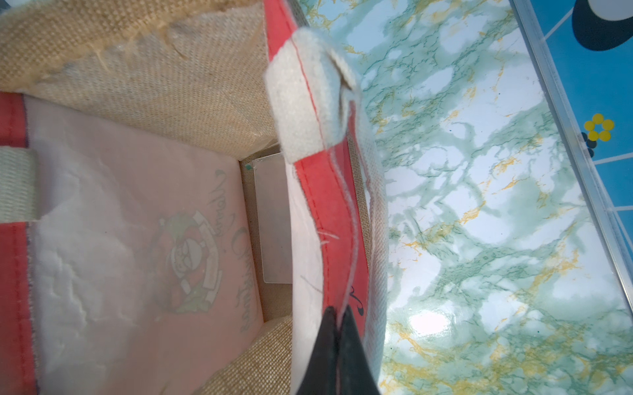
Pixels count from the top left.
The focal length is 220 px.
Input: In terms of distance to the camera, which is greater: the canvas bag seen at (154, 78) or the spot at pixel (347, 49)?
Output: The spot at pixel (347, 49)
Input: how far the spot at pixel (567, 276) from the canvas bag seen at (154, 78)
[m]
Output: 0.419 metres
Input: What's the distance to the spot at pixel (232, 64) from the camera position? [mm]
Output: 126 millimetres
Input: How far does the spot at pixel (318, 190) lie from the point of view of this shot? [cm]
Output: 8.3 centimetres
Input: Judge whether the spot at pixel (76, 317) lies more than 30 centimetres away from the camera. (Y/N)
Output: N
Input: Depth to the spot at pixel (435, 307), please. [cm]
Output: 27.2 centimetres
